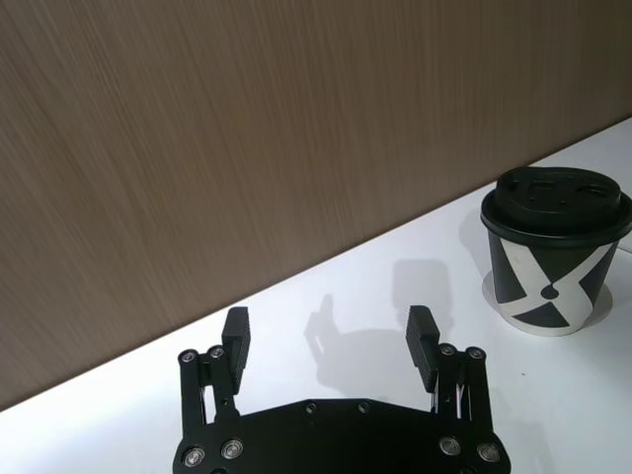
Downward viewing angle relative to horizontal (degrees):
29
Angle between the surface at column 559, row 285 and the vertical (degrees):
5
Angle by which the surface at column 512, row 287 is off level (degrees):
79
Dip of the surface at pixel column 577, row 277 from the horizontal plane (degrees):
85
